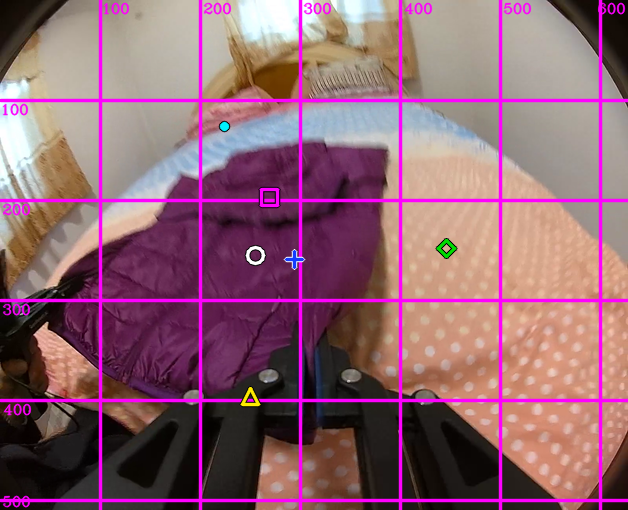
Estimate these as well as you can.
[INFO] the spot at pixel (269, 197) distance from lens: 31.8 centimetres
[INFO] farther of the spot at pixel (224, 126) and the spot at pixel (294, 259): the spot at pixel (224, 126)
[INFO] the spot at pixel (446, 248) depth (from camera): 23.0 centimetres
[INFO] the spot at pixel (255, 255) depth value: 24.2 centimetres
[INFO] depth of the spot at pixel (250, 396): 6.6 centimetres
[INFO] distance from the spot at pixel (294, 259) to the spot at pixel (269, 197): 13.7 centimetres
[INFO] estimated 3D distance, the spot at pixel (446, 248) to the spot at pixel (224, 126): 155.1 centimetres
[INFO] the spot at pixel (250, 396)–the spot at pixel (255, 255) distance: 18.7 centimetres
